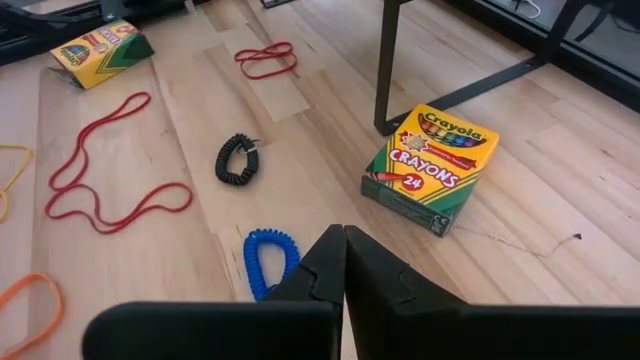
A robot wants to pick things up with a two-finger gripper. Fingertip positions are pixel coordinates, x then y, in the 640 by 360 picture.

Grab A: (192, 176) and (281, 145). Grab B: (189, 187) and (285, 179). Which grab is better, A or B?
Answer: A

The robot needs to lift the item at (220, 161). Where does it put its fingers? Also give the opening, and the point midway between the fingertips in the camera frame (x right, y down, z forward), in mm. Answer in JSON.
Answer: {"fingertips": [[209, 167], [265, 154]], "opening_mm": 52, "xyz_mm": [-73, -20, 298]}

